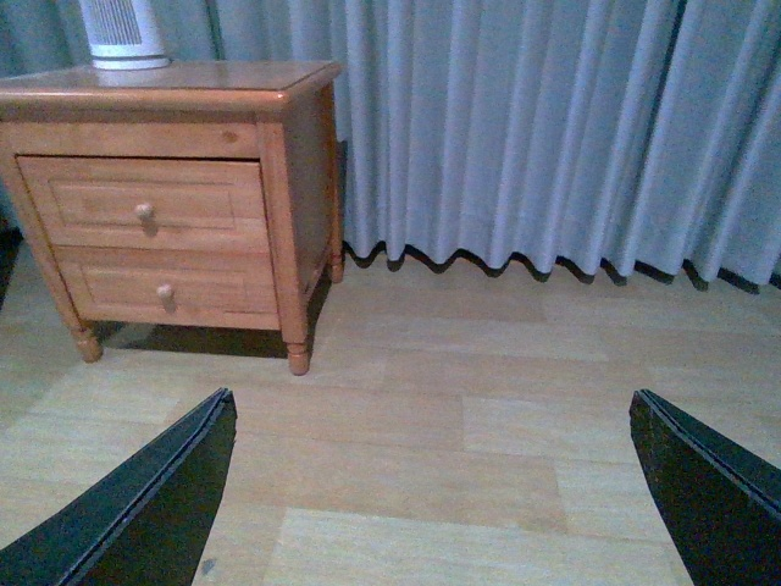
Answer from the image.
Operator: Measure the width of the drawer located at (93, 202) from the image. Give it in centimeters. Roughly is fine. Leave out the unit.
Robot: 14
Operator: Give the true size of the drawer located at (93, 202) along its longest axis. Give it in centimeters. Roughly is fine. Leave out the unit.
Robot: 36
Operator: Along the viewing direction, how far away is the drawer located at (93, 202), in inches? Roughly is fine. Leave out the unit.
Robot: 29
